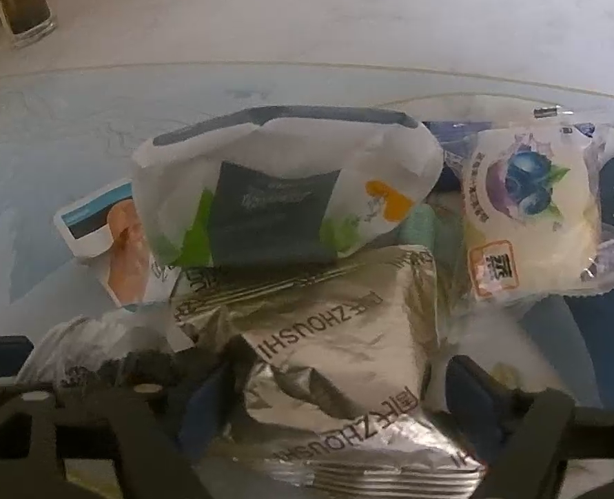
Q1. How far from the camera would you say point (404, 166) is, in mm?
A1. 154 mm

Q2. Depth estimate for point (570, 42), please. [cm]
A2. 33.0 cm

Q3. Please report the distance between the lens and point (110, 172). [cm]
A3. 28.9 cm

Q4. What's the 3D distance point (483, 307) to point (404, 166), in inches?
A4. 2.9 in

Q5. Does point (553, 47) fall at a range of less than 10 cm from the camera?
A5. no

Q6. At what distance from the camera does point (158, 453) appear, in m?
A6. 0.072 m

